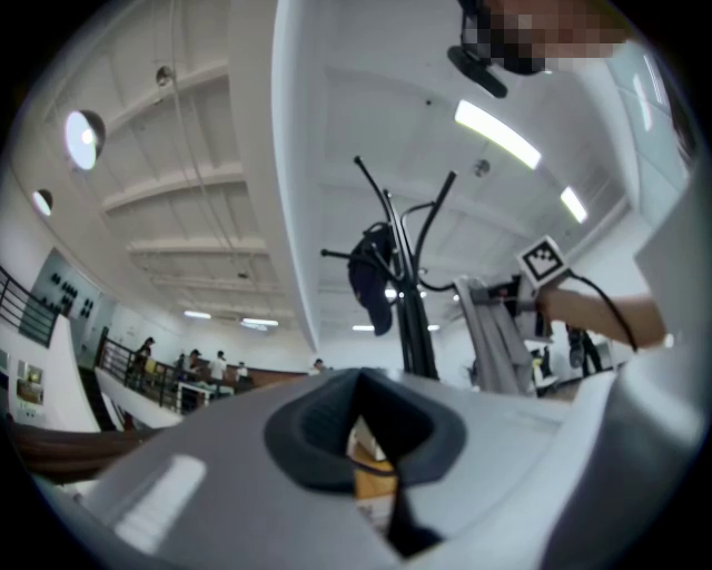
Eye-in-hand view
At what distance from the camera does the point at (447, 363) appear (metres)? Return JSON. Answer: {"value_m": 5.46}
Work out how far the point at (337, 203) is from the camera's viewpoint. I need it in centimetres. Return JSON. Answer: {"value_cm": 263}
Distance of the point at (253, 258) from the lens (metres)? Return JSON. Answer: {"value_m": 3.42}
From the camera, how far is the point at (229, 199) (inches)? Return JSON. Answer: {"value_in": 92}
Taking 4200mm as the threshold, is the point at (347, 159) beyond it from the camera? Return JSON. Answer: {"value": false}
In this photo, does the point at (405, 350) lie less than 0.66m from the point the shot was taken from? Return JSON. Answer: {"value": true}
